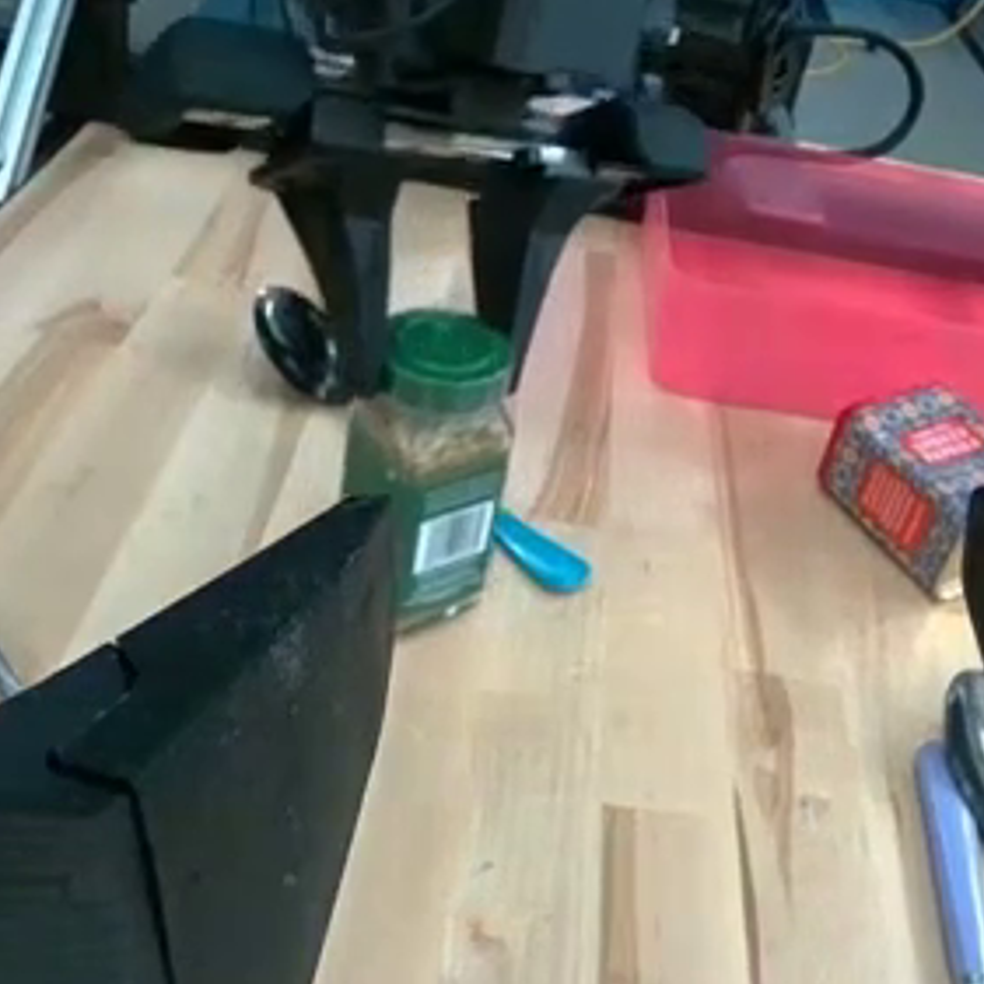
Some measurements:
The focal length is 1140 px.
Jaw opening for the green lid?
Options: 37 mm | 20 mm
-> 37 mm
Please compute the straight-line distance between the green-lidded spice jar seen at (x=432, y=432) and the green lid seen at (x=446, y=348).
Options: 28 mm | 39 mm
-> 28 mm
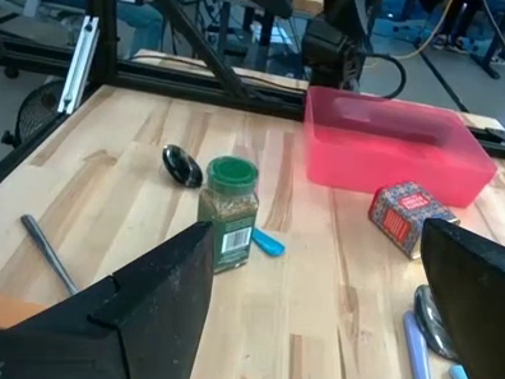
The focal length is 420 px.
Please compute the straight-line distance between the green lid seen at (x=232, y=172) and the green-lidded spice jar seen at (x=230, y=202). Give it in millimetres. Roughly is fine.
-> 29 mm
